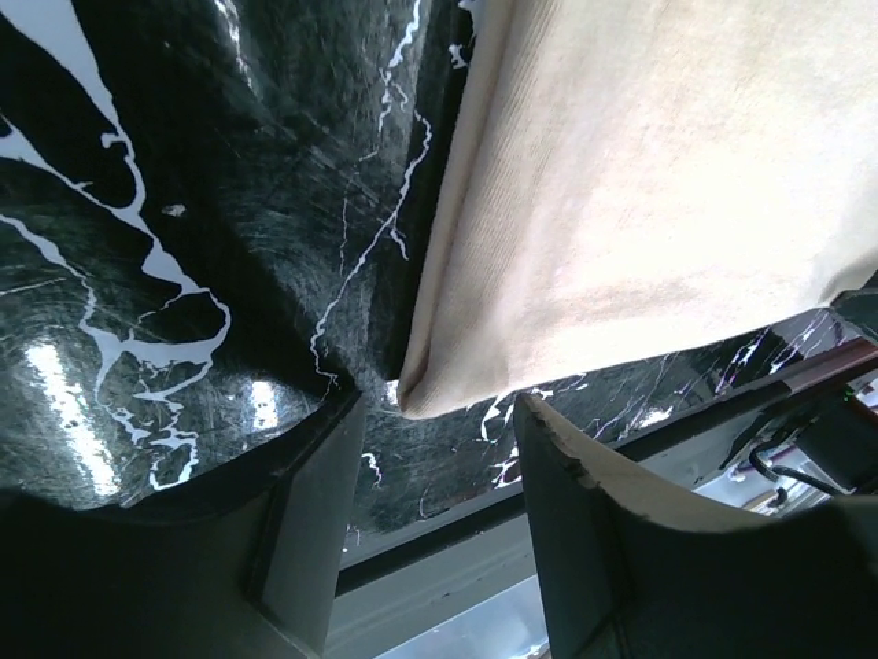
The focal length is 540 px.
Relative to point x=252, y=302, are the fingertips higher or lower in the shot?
lower

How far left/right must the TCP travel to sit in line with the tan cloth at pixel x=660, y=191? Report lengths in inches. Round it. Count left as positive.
-2

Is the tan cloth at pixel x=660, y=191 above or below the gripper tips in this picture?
above

